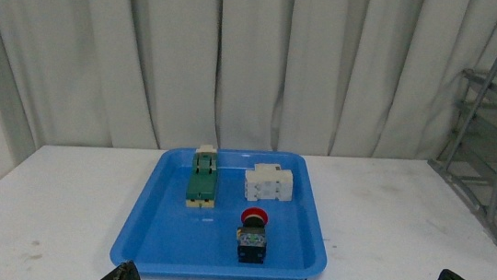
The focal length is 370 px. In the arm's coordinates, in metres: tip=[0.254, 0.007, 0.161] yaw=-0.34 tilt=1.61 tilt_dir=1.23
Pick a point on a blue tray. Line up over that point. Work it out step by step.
Blue tray: at (171, 239)
Going straight down, the gripper lands: below the image
Error right in the image ~ -0.108 m
Error up in the image ~ 0.342 m
Image right, in the arm's axes = (cos(yaw), sin(yaw)) = (cos(-0.34), sin(-0.34)) = (0.943, -0.333)
Image up, in the arm's axes = (-sin(yaw), cos(yaw)) = (0.333, 0.943)
Move = error right * image right + error up * image up = -0.108 * (0.943, -0.333) + 0.342 * (0.333, 0.943) = (0.012, 0.358) m
Target = tip + move = (0.254, 0.007) + (0.012, 0.358) = (0.266, 0.365) m
Distance to move = sqrt(0.012**2 + 0.358**2) = 0.358 m
Already lined up (within 0.02 m)? 0.358 >= 0.02, so no
